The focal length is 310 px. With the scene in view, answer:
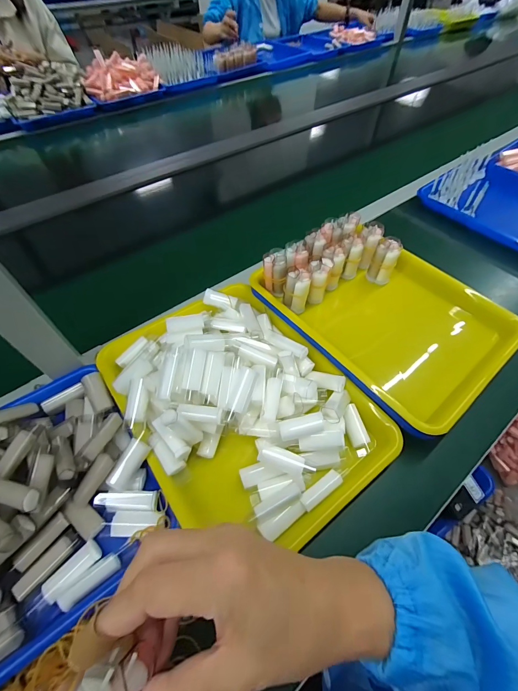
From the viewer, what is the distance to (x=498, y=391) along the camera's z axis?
432 millimetres

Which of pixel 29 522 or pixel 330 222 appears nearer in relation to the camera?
pixel 29 522

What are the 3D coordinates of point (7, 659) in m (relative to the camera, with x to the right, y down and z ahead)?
(-0.203, 0.254, 0.247)

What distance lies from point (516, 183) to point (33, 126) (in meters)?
1.257

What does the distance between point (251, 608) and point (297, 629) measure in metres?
0.029

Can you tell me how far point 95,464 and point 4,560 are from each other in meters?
0.104

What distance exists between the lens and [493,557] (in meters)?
0.746

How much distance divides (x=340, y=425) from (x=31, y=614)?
33.1cm

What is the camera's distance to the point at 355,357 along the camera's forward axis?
597 millimetres

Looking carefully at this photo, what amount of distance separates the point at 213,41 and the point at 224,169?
1277mm

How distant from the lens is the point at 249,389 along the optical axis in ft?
1.128

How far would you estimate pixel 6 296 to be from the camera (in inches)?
11.49

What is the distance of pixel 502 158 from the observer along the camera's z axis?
2.354 ft

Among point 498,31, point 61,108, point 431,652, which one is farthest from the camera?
point 498,31

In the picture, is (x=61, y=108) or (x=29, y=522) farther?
(x=61, y=108)

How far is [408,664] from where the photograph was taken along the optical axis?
169 mm

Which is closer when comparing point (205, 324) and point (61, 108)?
point (205, 324)

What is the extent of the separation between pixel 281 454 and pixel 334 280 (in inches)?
10.98

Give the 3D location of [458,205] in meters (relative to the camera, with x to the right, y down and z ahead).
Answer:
(0.409, -0.287, 0.627)

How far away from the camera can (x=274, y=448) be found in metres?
0.333

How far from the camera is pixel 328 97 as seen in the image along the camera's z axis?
7.110ft

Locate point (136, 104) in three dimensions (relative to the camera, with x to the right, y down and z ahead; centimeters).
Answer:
(-39.2, -77.2, 98.3)

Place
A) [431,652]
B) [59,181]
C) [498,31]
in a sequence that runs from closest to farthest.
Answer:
1. [431,652]
2. [59,181]
3. [498,31]
